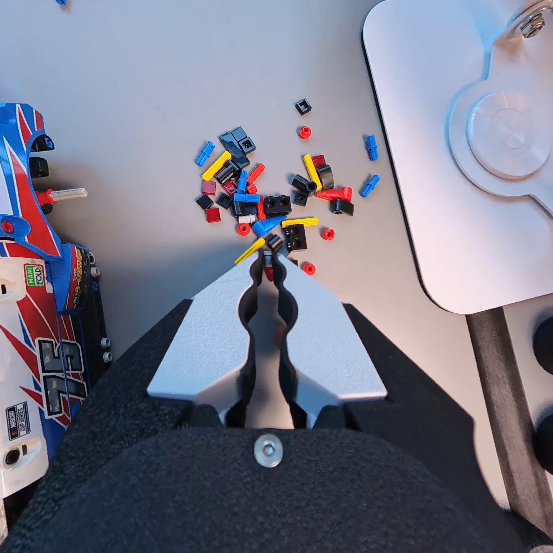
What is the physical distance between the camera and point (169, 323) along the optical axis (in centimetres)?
8.4

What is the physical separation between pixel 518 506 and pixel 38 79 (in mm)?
403

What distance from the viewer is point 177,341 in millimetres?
77

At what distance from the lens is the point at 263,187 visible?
0.158 m

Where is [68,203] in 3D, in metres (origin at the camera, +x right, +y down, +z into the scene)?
(-0.122, -0.042, 0.140)

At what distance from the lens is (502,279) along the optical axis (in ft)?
0.570

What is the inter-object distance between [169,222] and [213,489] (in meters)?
0.137

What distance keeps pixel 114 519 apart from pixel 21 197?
0.406ft

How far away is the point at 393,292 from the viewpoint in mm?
165

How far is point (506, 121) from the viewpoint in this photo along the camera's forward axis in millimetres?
175

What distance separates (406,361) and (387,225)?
118mm

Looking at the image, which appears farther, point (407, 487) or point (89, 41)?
point (89, 41)

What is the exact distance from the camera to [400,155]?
0.170 meters

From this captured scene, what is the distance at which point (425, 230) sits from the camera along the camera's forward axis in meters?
0.168

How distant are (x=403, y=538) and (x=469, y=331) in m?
0.172

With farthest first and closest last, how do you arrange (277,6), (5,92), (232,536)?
(277,6), (5,92), (232,536)

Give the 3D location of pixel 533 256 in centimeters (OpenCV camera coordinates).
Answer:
(18.0, -1.4, 17.9)

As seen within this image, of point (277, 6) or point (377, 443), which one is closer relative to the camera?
point (377, 443)

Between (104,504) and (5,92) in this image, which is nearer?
(104,504)

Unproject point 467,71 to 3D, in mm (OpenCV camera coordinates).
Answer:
(138, -148, 183)

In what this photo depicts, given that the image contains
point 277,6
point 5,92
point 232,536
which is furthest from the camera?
point 277,6

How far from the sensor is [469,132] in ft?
0.563

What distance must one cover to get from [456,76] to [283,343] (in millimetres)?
231
